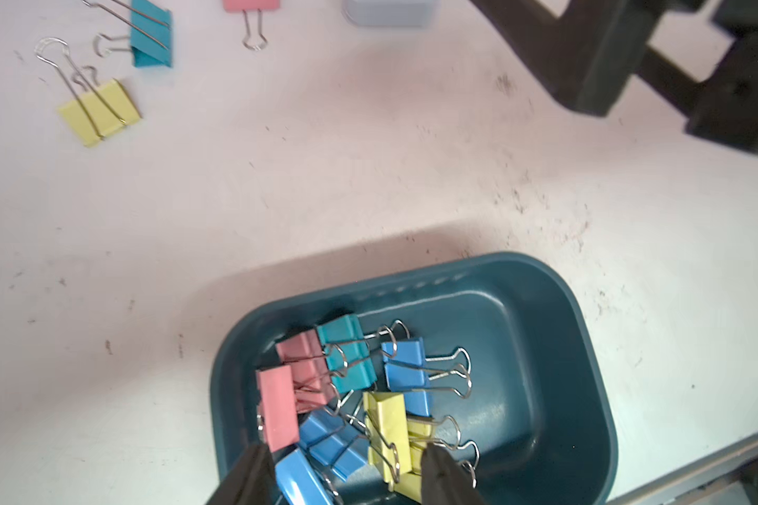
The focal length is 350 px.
In this image, how far are the gripper's fingertips from the pink clip near (275, 409)? Give it in cm. A rough figure will do.
16 cm
left or right for the blue clip near (300, 485)
left
Operator here: in the gripper camera, should I jog up or down to aim at the blue clip near (300, 485)?
down
